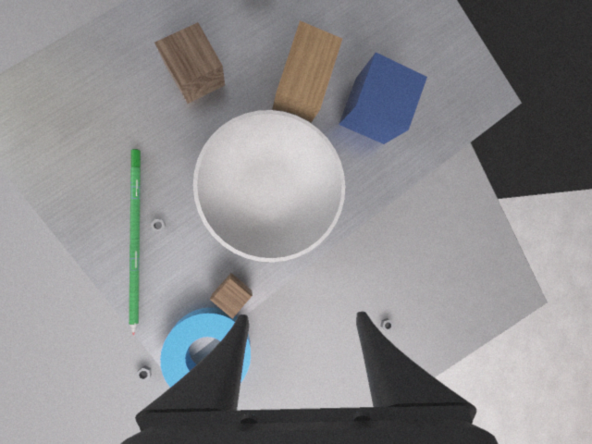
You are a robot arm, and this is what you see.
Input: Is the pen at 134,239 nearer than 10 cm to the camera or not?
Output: no
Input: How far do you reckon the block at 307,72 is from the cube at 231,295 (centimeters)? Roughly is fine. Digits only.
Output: 18
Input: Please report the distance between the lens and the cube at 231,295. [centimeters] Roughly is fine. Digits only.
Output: 26
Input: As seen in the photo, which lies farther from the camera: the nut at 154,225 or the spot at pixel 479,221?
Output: spot at pixel 479,221
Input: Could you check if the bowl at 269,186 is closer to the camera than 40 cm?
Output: yes
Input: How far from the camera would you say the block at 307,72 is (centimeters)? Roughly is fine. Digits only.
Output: 25
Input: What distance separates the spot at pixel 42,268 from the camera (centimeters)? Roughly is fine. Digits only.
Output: 26
